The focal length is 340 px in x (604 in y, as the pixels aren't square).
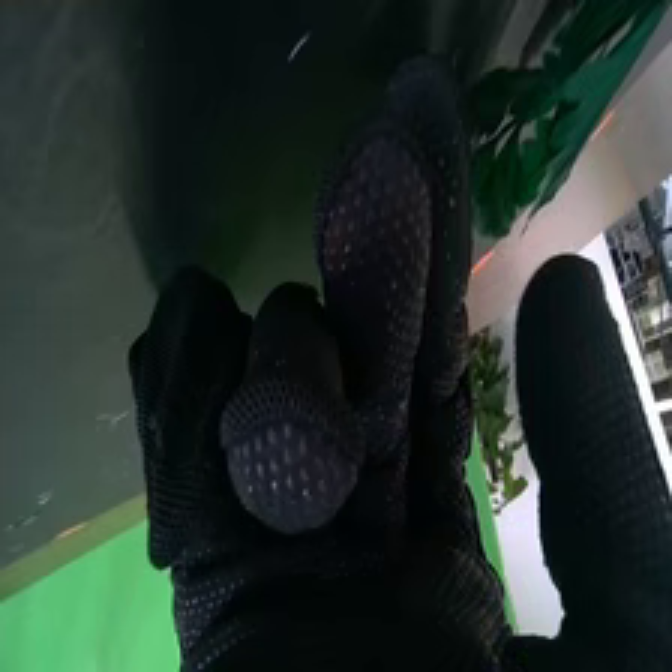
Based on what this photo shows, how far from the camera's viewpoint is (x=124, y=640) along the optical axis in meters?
1.030

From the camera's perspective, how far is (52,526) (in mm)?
235

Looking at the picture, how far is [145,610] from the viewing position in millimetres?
1056

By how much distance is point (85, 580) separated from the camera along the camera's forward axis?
103.3 centimetres

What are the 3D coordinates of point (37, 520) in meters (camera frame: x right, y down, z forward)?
(-0.193, 0.067, 0.215)

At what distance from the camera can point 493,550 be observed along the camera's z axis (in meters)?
1.286

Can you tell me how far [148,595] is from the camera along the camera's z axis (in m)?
1.066

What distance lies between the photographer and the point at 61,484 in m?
0.196

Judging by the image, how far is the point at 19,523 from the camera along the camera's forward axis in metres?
0.203

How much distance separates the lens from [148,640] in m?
1.046
